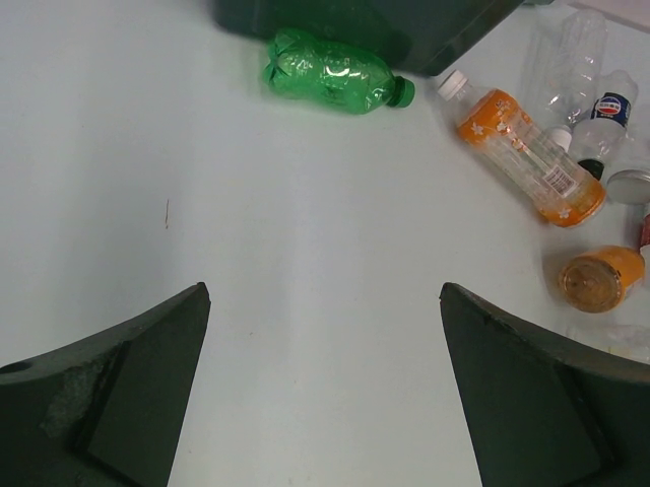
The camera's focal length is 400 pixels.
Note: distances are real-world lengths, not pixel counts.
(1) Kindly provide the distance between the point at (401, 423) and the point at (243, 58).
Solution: ~14.9 inches.
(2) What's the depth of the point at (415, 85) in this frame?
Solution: ~17.8 inches.
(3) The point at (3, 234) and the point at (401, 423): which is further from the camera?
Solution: The point at (401, 423).
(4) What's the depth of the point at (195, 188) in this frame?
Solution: ~13.6 inches.
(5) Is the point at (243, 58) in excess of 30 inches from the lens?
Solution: No.
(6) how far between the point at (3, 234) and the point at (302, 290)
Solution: ~9.1 inches.
